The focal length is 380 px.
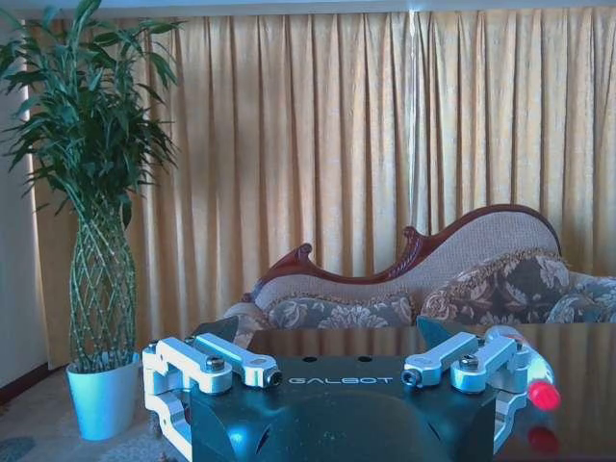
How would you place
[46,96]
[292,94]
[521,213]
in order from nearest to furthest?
1. [46,96]
2. [521,213]
3. [292,94]

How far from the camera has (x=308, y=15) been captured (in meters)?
2.463

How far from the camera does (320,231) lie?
8.385 ft

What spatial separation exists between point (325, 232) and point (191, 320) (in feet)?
3.576

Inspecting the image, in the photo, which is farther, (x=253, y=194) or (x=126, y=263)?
(x=253, y=194)

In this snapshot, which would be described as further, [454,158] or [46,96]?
[454,158]

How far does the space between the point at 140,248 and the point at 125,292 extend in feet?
1.910

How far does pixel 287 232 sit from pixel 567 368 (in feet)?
6.667

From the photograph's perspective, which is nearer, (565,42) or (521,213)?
(521,213)

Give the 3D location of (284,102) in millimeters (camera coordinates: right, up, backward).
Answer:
(-170, 883, -2503)

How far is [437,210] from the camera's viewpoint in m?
2.571

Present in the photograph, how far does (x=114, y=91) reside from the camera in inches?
82.65

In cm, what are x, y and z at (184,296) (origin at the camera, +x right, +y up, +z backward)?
(-84.8, -41.1, -255.3)

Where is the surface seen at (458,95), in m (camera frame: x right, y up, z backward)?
(0.994, 0.940, -2.528)

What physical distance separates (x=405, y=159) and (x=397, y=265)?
844 millimetres

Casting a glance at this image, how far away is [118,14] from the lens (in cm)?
233.0

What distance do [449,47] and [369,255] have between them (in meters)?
1.486

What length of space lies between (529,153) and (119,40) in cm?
261.4

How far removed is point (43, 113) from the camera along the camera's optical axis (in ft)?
5.631

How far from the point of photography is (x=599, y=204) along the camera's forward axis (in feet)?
8.459

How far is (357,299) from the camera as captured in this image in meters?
1.876

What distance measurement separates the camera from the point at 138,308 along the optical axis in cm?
256.1

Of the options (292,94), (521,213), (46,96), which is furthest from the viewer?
(292,94)
